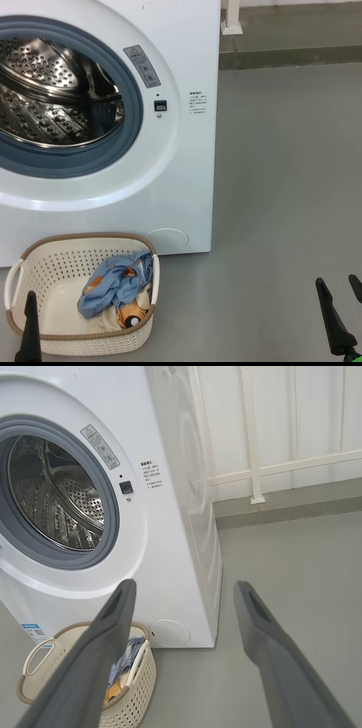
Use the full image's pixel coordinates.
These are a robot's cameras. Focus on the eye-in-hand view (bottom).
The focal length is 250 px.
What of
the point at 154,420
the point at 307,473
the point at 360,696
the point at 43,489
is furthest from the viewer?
the point at 307,473

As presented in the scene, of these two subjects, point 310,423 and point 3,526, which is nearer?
point 3,526

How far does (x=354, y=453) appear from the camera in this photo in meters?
1.038

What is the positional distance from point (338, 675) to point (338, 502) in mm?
799

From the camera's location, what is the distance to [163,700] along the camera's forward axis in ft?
1.798

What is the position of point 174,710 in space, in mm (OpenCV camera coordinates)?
(-15, 346, 523)

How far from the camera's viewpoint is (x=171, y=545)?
48.2 centimetres

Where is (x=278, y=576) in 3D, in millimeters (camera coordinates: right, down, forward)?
(319, 97, 823)

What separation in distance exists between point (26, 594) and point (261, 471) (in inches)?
41.20

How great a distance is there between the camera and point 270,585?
79.2cm

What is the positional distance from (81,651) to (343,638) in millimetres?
668

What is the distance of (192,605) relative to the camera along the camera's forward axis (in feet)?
1.797

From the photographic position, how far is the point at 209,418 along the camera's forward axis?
1119mm

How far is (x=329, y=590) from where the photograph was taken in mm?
711

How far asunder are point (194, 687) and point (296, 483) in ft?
3.532

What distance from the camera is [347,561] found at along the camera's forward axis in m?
0.803

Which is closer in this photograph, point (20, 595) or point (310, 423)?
point (20, 595)
